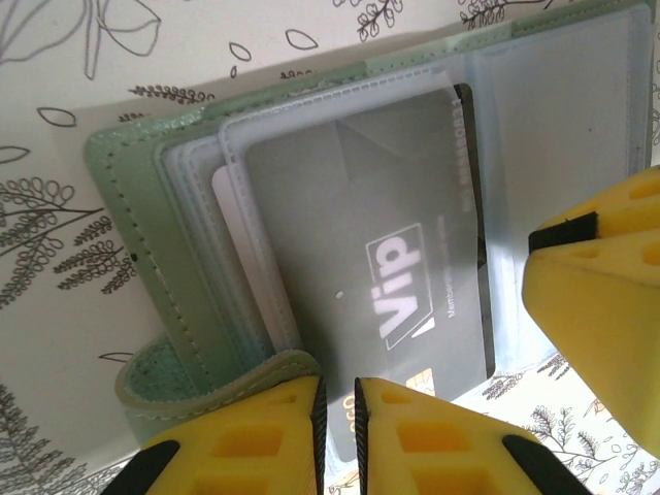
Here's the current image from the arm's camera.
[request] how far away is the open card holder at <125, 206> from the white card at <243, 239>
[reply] about 22 mm
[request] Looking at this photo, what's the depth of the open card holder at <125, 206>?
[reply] about 74 mm
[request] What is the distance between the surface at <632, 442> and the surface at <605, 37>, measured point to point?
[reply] about 199 mm
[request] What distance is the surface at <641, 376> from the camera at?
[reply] about 68 mm
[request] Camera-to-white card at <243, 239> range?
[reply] about 79 mm
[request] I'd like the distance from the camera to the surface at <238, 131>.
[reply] about 74 mm
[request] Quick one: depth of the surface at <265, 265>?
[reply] about 82 mm
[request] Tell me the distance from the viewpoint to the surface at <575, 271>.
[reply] about 77 mm
